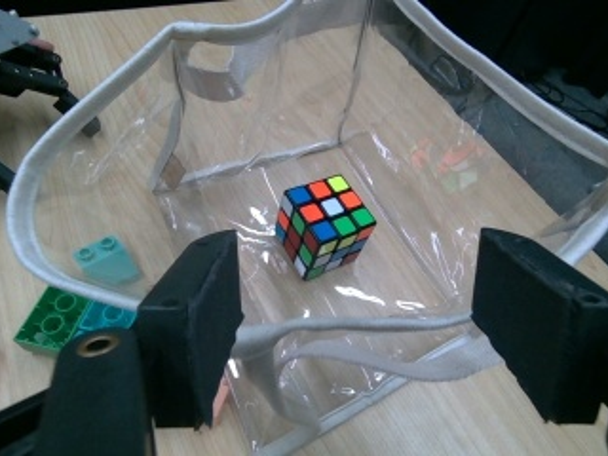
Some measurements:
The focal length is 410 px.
**Question:** Estimate the distance that separates the cube located at (x=325, y=225) and pixel (x=149, y=196). In millimetres, please. Just the number.
**Answer:** 165

**Question:** I'd like to know which is nearer the camera: pixel (x=550, y=415) or the cube located at (x=325, y=225).
**Answer:** pixel (x=550, y=415)

**Question:** Judging from the image, how far is pixel (x=534, y=417) from pixel (x=270, y=200) (millimetres)? Just the number.
**Answer:** 285

**Question:** At what distance from the camera does pixel (x=101, y=69) appear (millimetres)? Just the number.
**Answer:** 452

